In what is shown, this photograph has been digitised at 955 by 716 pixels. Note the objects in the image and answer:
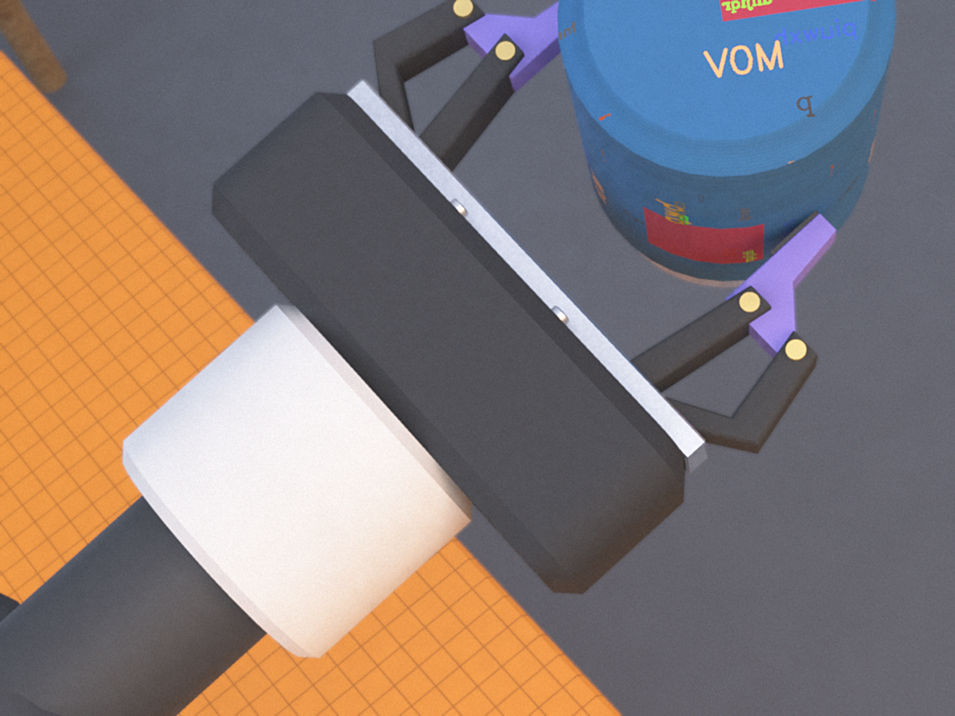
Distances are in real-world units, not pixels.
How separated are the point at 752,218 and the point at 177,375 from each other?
36.3cm

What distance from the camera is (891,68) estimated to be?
1.69 m

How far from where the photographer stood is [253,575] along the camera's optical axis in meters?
0.47

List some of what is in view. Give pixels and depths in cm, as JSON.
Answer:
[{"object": "jar", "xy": [725, 120], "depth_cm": 45.1}]

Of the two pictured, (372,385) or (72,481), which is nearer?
(372,385)

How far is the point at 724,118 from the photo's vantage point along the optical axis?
0.45m

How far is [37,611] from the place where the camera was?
490mm

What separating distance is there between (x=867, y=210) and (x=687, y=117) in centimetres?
119.2

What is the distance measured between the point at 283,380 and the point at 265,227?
0.04 meters

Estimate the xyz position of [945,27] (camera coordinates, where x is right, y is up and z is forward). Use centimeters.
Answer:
(36.2, 25.6, 169.7)

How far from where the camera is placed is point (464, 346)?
0.48m

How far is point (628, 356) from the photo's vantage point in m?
1.60

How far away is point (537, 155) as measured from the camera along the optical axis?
1738mm

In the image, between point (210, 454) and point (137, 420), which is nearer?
point (210, 454)

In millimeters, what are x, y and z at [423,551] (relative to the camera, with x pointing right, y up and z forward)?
(-12, -44, 494)

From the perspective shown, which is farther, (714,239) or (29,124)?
(29,124)

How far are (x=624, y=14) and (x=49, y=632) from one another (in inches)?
7.25

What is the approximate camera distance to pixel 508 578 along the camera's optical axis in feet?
4.99
